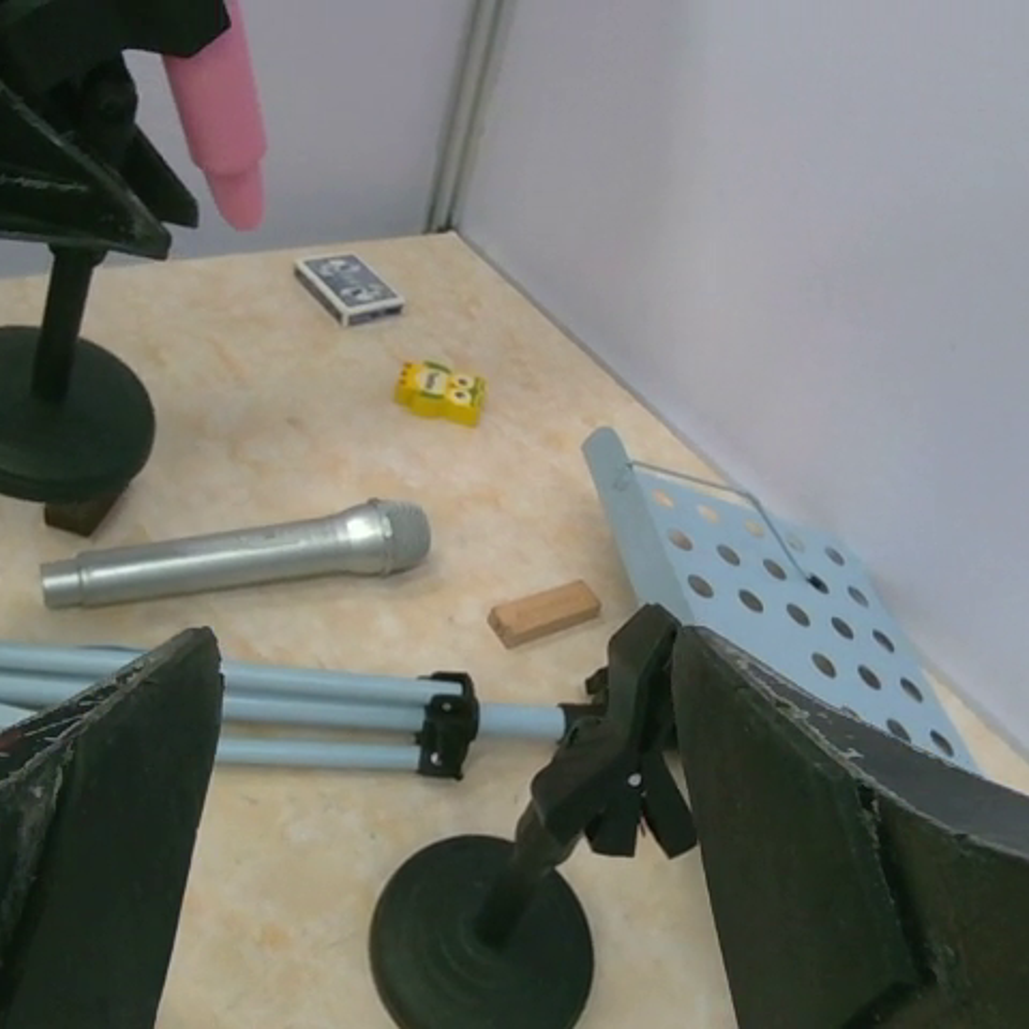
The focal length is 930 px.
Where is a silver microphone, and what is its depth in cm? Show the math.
Position in the image: (374, 537)
Opposite edges: (44, 593), (427, 529)
Size in pixels = √((427 − 44)² + (593 − 529)²) = 388 px
True size ≈ 22.8 cm
Distance = focal length × true size / size in pixels = 930 × 22.8 / 388 = 54.6 cm
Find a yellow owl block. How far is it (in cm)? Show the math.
Position in the image: (436, 391)
Opposite edges: (398, 379), (482, 406)
Size in pixels = √((482 − 398)² + (406 − 379)²) = 88 px
True size ≈ 7.0 cm
Distance = focal length × true size / size in pixels = 930 × 7.0 / 88 = 74.0 cm
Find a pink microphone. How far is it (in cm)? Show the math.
Position in the image: (209, 76)
Opposite edges: (183, 126), (261, 110)
Size in pixels = √((261 − 183)² + (126 − 110)²) = 80 px
True size ≈ 3.1 cm
Distance = focal length × true size / size in pixels = 930 × 3.1 / 80 = 36.0 cm
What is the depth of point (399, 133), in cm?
94.4
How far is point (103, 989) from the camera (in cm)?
9.8
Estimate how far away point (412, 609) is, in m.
0.597
